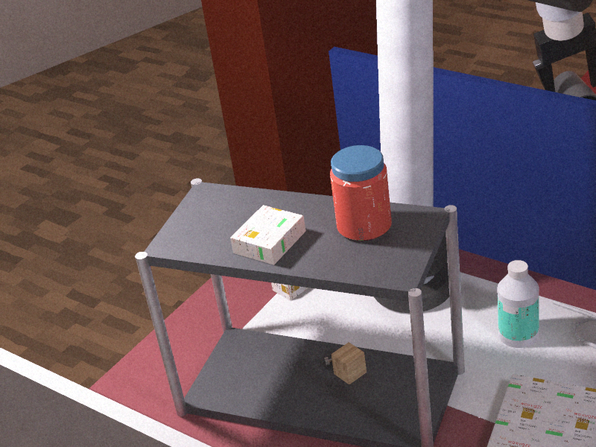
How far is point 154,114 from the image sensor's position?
3.897m

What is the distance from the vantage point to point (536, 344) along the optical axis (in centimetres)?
175.5

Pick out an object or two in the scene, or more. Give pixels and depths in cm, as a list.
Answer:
- bottle [518, 307]: 170.5 cm
- block [349, 363]: 168.8 cm

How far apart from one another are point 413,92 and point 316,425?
20.35 inches

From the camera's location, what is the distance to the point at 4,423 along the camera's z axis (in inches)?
53.40

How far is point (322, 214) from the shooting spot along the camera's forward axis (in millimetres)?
1576

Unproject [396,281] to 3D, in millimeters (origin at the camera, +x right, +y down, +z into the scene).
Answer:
(128, 75, 1434)

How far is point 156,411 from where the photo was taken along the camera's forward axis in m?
1.740

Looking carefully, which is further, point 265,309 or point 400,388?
point 265,309

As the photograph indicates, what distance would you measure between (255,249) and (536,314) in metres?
0.497

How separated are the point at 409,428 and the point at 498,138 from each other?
2.086ft

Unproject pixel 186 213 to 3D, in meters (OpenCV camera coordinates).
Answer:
(-0.163, -0.015, 1.621)

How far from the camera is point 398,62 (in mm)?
1634

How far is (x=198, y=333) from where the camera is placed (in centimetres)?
188.0

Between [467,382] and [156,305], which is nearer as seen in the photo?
[156,305]

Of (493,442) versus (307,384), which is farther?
(307,384)

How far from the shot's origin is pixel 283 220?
1.527m

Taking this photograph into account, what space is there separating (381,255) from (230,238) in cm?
20.6
